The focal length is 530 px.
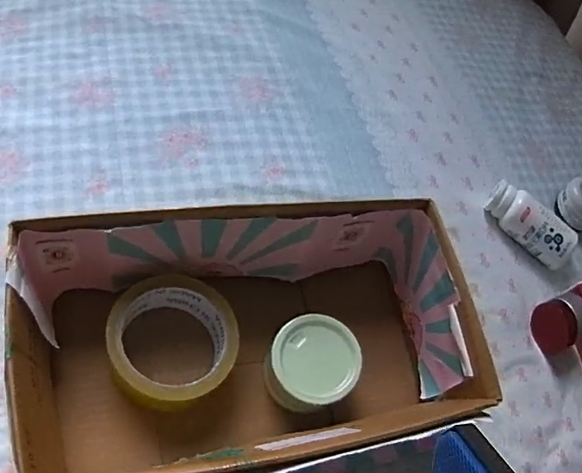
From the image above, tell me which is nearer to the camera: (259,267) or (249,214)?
(249,214)

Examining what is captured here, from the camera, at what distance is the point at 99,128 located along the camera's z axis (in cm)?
48.1

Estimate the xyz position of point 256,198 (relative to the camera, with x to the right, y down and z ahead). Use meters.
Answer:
(-0.031, -0.035, 0.484)

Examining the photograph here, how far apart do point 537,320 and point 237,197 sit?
1.054ft

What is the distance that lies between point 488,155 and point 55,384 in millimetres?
517

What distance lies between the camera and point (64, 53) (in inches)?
20.50

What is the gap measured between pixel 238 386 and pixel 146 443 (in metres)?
0.083

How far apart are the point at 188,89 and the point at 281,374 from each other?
314mm

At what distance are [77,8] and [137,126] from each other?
0.677 ft

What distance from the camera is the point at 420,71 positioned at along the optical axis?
638 millimetres

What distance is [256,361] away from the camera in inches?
16.15

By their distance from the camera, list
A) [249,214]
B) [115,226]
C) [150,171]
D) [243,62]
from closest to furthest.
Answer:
[115,226] → [249,214] → [150,171] → [243,62]

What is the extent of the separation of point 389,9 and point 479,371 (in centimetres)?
52.9

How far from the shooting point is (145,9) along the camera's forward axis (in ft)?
1.896

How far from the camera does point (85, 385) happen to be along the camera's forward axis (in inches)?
14.25

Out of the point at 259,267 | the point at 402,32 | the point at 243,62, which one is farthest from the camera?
the point at 402,32

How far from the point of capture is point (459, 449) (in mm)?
103

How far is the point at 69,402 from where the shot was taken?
35.2cm

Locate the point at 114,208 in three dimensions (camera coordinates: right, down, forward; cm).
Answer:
(-15.2, -2.6, 44.5)

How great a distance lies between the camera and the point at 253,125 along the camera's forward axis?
1.725 ft

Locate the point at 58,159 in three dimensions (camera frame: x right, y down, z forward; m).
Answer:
(-0.211, -0.074, 0.454)

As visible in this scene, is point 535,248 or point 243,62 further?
point 243,62

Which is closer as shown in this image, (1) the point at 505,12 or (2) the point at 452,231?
(2) the point at 452,231
